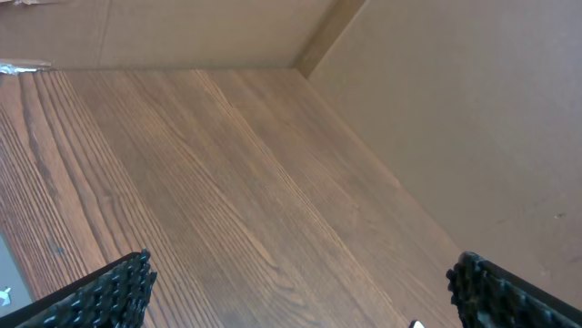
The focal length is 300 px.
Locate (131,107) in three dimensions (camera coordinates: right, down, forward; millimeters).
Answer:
(-278, -98, 508)

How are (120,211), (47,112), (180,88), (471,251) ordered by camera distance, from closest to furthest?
(120,211)
(47,112)
(180,88)
(471,251)

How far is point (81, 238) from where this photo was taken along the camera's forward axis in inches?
13.61

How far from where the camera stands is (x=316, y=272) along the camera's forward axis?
497mm

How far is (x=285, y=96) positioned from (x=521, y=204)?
0.654 metres

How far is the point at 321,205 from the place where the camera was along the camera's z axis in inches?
24.08

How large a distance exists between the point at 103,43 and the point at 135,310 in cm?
55.5

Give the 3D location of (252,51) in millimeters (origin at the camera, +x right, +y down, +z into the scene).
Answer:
(-106, -303, 792)

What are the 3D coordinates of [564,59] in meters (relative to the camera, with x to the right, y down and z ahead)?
(0.569, -0.219, 0.612)

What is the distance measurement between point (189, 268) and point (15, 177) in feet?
0.764

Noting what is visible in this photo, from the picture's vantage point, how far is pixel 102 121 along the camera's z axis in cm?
46.0

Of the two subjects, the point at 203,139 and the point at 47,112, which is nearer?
the point at 47,112

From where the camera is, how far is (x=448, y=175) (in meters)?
0.790

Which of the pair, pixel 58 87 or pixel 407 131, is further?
pixel 407 131

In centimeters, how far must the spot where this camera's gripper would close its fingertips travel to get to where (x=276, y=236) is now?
41.6

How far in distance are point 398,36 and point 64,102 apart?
760mm

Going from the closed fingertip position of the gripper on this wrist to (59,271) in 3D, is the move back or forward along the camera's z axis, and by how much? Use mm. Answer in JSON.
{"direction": "forward", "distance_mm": 221}

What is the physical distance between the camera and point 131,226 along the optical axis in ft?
1.262

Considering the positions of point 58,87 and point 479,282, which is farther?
point 58,87

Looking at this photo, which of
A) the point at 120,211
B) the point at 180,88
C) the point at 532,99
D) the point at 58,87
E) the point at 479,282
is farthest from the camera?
the point at 532,99

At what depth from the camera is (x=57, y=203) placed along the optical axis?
1.164 ft

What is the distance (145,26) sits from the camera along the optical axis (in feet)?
1.733

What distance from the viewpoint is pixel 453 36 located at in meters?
0.714

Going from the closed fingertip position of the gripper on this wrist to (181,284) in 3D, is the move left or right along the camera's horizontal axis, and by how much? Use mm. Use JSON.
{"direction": "left", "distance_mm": 139}

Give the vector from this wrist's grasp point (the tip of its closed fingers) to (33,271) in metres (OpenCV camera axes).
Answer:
(-0.269, 0.077, 0.210)

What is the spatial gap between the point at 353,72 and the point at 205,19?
1.483 ft

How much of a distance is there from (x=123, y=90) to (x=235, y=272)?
0.374 meters
